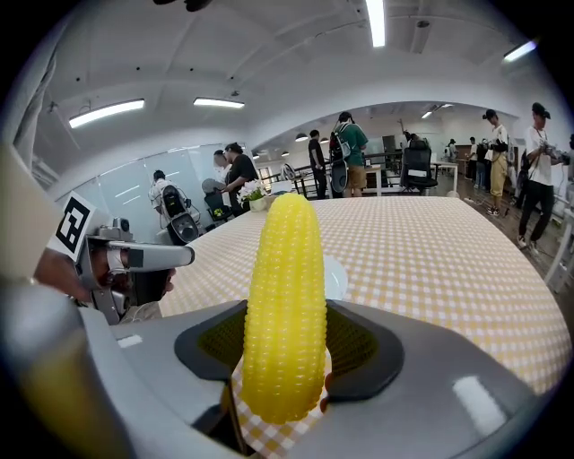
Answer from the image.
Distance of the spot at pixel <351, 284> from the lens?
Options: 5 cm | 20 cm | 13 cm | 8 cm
20 cm
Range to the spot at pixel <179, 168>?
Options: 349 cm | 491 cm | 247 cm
247 cm
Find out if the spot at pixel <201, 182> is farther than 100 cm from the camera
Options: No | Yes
Yes
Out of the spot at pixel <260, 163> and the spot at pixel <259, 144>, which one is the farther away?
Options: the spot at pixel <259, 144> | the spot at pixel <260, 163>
the spot at pixel <260, 163>
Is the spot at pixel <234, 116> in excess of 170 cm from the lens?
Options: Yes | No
Yes
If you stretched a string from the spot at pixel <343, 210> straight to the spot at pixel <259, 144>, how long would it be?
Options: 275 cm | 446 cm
446 cm
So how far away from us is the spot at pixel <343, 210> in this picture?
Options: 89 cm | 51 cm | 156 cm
51 cm
